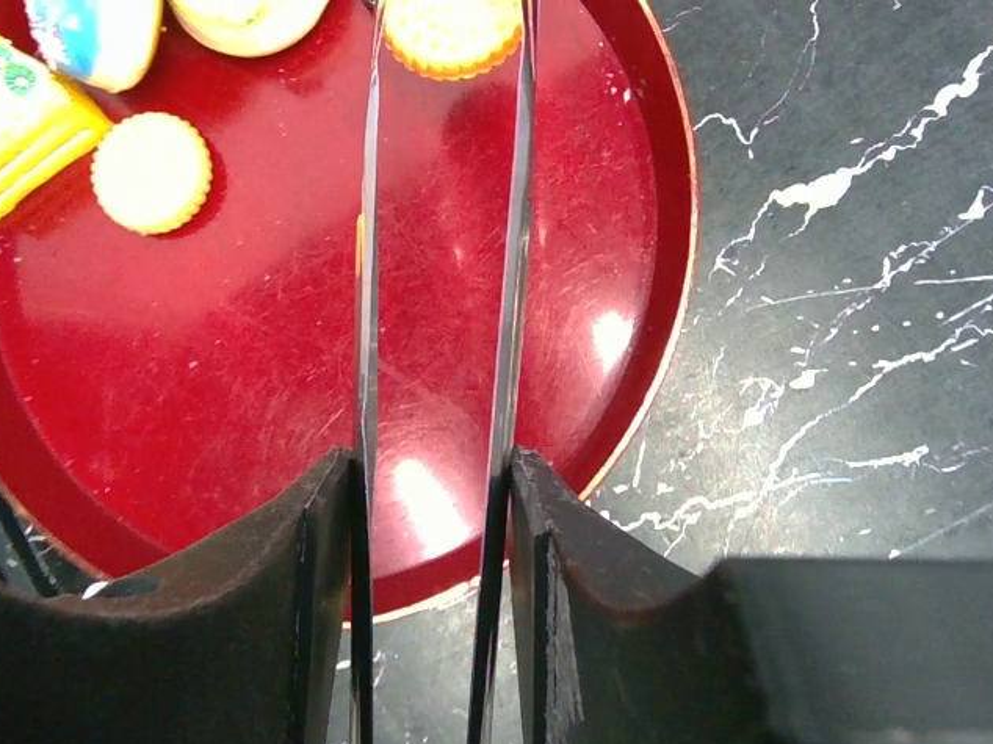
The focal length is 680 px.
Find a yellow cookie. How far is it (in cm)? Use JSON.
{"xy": [451, 32], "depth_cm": 18.6}
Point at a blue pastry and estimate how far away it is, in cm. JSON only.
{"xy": [99, 32], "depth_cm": 23.4}
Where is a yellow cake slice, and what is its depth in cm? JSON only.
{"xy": [5, 133], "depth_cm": 25.2}
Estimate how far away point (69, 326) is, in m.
0.28
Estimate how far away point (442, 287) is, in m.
0.26
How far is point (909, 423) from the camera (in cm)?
24.0
